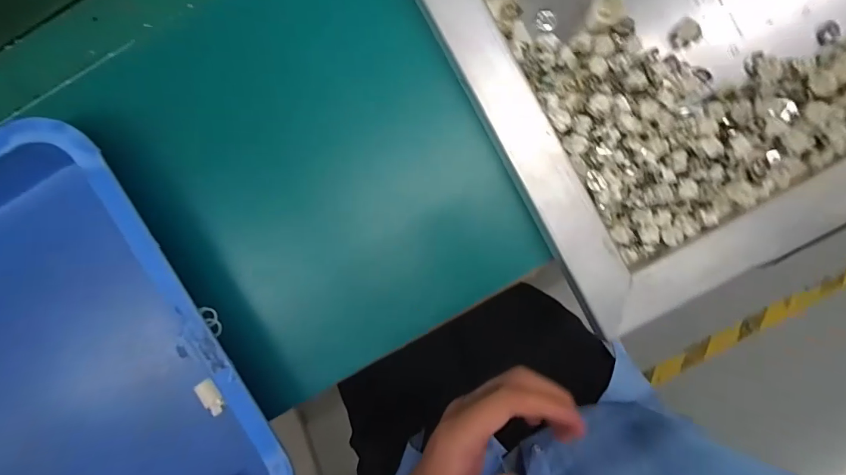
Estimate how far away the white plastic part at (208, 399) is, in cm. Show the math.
Edges: (200, 382), (220, 413)
True size ≈ 2.8 cm
Size in pixels = √((220 - 200)² + (413 - 382)²) = 37 px
Focal length ≈ 420 px
Distance from the camera = focal length · true size / size in pixels = 420 · 2.8 / 37 = 31.8 cm
